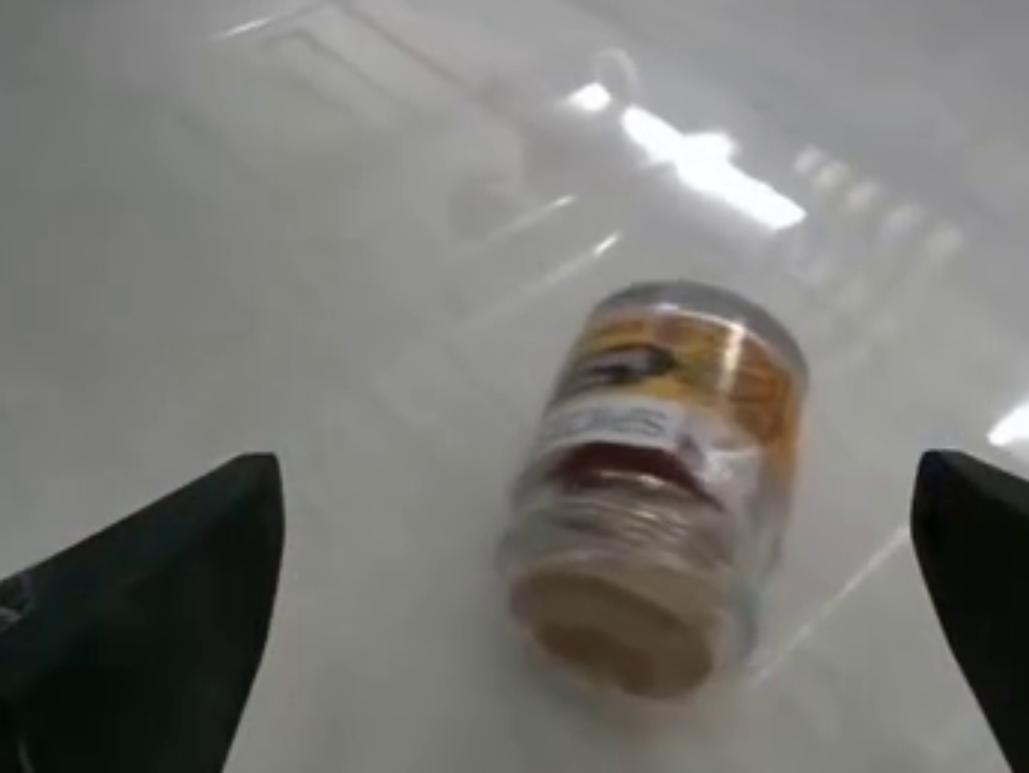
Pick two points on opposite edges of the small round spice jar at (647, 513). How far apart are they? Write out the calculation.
True size: about 6.3 cm
Opposite edges: (600, 683), (711, 285)
Size in the image = sqrt((711 - 600)^2 + (683 - 285)^2) = 413 px
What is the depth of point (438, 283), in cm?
21.3
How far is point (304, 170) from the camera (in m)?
0.235
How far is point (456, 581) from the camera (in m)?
0.162
